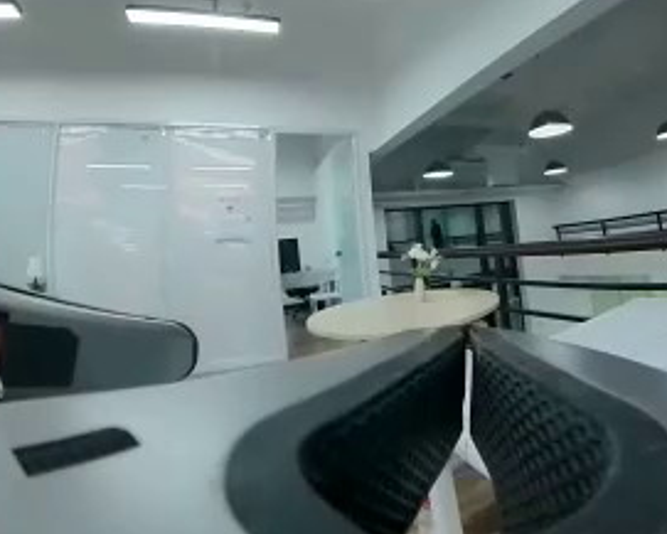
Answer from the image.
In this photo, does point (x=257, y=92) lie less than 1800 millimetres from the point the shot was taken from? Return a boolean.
false
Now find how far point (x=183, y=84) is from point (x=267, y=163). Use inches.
approximately 46.4 inches
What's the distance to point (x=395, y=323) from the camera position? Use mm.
approximately 1663 millimetres
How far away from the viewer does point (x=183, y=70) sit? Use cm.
approximately 357.4 centimetres
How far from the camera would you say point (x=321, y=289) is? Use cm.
approximately 543.8 centimetres
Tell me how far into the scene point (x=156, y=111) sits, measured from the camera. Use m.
approximately 3.589 metres
